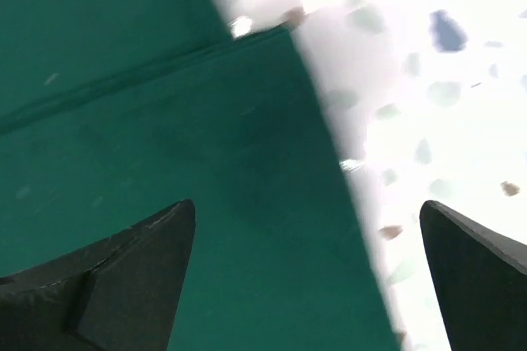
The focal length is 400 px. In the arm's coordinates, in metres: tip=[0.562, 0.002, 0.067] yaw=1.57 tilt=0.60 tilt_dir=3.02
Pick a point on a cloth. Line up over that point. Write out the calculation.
Cloth: pixel (170, 112)
Where the gripper would land: (300, 171)
Error right in the image ≈ -0.059 m
Error up in the image ≈ 0.031 m
Image right, in the arm's axes = (cos(yaw), sin(yaw)) = (cos(1.57), sin(1.57)) = (0.001, 1.000)
Image up, in the arm's axes = (-sin(yaw), cos(yaw)) = (-1.000, 0.001)
Move = error right × image right + error up × image up = -0.059 × (0.001, 1.000) + 0.031 × (-1.000, 0.001) = (-0.031, -0.059) m
Target = tip + move = (0.562, 0.002) + (-0.031, -0.059) = (0.531, -0.057) m
Distance to move = √((-0.031)² + (-0.059)²) = 0.067 m
Lined up before the move (within 0.02 m)? 0.067 ≥ 0.02, so no
